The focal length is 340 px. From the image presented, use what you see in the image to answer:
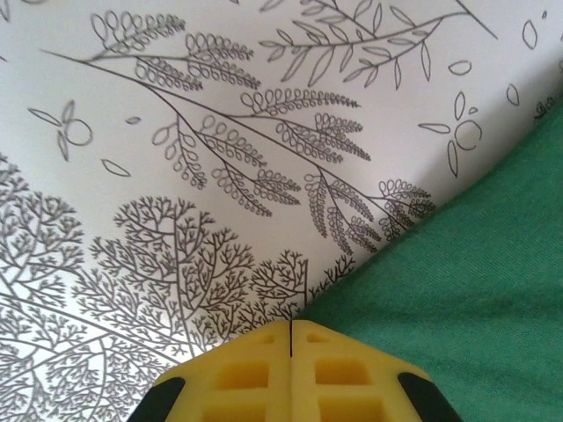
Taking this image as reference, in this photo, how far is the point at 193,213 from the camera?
86 millimetres

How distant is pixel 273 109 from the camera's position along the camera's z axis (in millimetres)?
83

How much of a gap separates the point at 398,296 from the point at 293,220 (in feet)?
0.125

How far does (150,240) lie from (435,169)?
0.256ft

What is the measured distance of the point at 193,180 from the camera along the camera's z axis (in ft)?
0.275

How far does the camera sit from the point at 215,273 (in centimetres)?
9.1

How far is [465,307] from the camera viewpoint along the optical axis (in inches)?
3.98

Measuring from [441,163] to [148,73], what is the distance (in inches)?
3.07

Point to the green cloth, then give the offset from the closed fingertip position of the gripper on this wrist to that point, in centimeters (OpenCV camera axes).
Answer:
(457, 290), offset (4.9, -1.1, 0.5)

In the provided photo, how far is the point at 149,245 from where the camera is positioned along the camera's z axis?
86 mm

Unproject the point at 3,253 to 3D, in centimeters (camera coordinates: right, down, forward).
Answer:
(-6.7, 1.0, 8.1)

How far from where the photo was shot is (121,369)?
0.305 feet

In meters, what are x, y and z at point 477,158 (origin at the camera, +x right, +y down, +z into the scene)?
(0.054, -0.015, 0.095)

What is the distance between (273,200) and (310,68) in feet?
0.110

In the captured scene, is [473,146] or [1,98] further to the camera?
[473,146]

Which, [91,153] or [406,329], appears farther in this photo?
[406,329]

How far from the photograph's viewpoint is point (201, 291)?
0.299 ft
